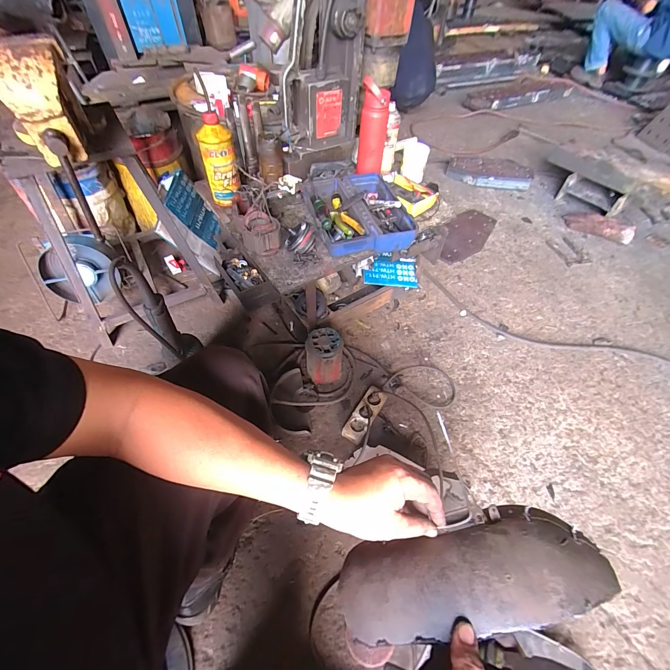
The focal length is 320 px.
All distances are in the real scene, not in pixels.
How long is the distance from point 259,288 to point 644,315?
4.573 feet

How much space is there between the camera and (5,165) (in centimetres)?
65.5

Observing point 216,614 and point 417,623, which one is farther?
point 216,614

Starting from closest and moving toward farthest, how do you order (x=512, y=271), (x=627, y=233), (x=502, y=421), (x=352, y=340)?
(x=502, y=421)
(x=352, y=340)
(x=512, y=271)
(x=627, y=233)

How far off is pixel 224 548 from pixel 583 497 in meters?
0.829

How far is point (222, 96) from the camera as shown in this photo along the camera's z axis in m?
0.999

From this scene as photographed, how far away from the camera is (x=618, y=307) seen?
1208mm

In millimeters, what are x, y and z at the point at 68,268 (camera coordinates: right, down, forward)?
(-697, -173, 835)

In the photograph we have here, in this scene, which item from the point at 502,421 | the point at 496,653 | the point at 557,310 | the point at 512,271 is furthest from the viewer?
the point at 512,271

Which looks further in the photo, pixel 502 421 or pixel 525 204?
pixel 525 204

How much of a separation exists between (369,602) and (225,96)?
4.153 ft

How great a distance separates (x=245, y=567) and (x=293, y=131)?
111.1cm

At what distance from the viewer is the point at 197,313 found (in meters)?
1.085

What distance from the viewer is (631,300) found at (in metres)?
1.233

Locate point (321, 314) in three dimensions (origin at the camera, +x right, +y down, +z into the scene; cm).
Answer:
(-4.0, -6.0, 94.9)

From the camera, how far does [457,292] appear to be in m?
1.215

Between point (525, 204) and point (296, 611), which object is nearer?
point (296, 611)

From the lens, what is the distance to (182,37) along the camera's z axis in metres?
1.559

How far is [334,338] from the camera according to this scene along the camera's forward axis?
86.5 centimetres

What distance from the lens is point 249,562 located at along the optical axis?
2.224 feet

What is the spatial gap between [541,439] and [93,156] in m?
1.292

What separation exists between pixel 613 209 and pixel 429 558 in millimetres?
1894

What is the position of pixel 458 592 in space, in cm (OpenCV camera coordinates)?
(12.0, 24.8, 30.9)
